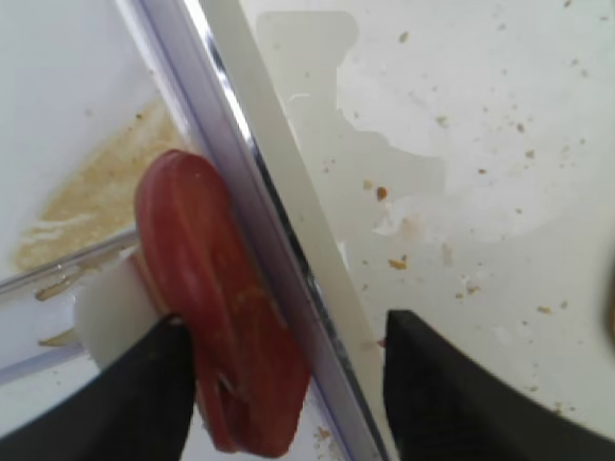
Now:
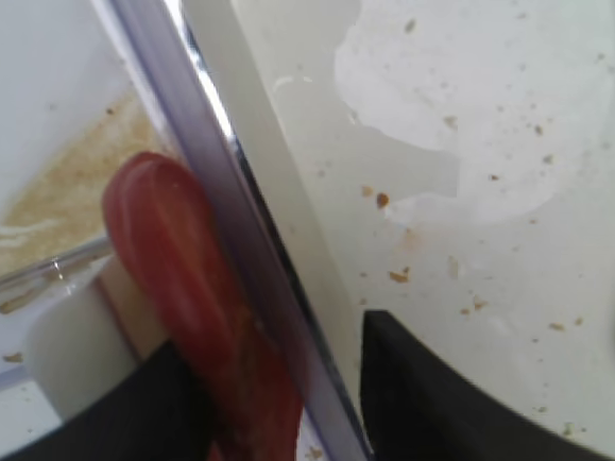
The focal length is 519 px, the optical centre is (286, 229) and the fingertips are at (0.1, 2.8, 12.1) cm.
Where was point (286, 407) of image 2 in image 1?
[289, 377]
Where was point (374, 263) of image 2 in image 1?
[375, 252]
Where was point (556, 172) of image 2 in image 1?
[537, 165]
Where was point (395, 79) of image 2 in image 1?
[391, 84]
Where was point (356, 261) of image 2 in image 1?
[358, 250]
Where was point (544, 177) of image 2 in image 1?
[527, 170]
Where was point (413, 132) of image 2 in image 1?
[408, 131]
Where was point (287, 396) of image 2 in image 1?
[291, 367]
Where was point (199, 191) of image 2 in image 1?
[219, 181]
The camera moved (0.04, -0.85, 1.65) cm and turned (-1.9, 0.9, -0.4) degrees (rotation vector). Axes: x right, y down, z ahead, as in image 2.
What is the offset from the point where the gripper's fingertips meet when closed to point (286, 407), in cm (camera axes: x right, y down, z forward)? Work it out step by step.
In image 1: (289, 377)
Lens distortion: small
Corrected for the turn = (289, 377) rotated by (1.9, -0.9, 0.4) degrees = (280, 359)
Shift in y = 359 - 407 = -48 px
Pixels from centre = 359 - 229 = 130 px
Depth = (focal length · move down - pixels from centre · move ahead) / shift = (519 · (-0.85) - 130 · 1.65) / (-48) = (-441.15 - 214.5) / (-48) = -655.65 / (-48) = 13.7 cm
Right of the camera = (x - centre x) · depth / focal length = (286 - 286) · 13.7 / 519 = 0.0 cm
Down from the camera = (y - centre y) · depth / focal length = (407 - 229) · 13.7 / 519 = 4.7 cm
Offset = (right, down, depth) - fingertips = (0.0, 4.7, 13.7) - (0.1, 2.8, 12.1) = (-0.1, 1.9, 1.6) cm
Between the fingers? no
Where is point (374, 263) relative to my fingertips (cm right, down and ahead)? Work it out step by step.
In image 1: (375, 252)
Lens distortion: small
Corrected for the turn = (375, 252) rotated by (1.9, -0.9, 0.4) degrees = (366, 235)
Shift in y = 235 - 263 = -28 px
Pixels from centre = 235 - 229 = 6 px
Depth = (focal length · move down - pixels from centre · move ahead) / shift = (519 · (-0.85) - 6 · 1.65) / (-28) = (-441.15 - 9.9) / (-28) = -451.05 / (-28) = 16.1 cm
Right of the camera = (x - centre x) · depth / focal length = (374 - 286) · 16.1 / 519 = 2.7 cm
Down from the camera = (y - centre y) · depth / focal length = (263 - 229) · 16.1 / 519 = 1.1 cm
Offset = (right, down, depth) - fingertips = (2.7, 1.1, 16.1) - (0.1, 2.8, 12.1) = (2.6, -1.7, 4.0) cm
Between the fingers? no
